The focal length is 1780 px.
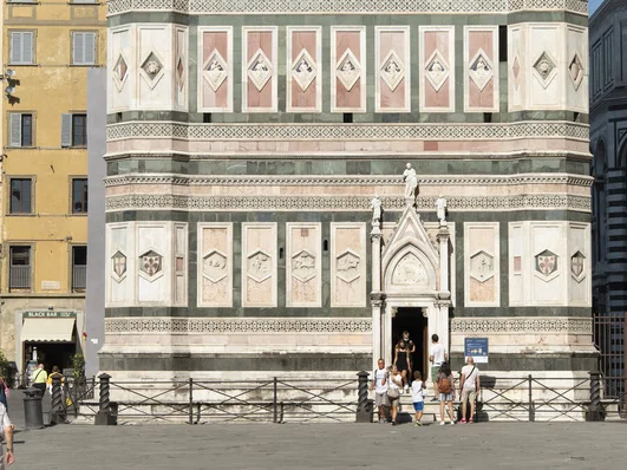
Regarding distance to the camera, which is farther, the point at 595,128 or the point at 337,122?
the point at 595,128

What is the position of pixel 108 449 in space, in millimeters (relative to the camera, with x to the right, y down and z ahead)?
(-3873, 4041, 33582)

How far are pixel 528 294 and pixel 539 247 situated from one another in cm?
117

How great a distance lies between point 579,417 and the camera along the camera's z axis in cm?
4234

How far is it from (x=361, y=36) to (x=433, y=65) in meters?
1.93

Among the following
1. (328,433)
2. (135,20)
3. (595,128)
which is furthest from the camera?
(595,128)

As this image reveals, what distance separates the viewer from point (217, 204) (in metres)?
43.6

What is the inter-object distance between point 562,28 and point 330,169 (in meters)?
6.64

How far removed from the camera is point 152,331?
43.1 meters

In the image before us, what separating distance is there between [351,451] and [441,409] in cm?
868

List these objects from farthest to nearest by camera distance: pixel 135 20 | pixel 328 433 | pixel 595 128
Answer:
1. pixel 595 128
2. pixel 135 20
3. pixel 328 433

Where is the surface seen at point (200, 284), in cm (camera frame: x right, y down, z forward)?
(-276, 119, 4342)

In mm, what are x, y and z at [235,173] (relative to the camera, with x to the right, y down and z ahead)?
(-1914, -1522, 43729)

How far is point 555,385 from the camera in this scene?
140 ft

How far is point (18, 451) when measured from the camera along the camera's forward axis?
33.5m

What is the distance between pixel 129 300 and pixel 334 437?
361 inches

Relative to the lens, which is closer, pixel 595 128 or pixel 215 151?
pixel 215 151

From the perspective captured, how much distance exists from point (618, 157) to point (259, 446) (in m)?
34.4

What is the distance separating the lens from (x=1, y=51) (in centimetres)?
6956

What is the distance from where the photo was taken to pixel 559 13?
143 feet

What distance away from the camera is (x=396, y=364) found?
42.5m

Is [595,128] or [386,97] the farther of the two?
[595,128]

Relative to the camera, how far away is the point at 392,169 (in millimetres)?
43772
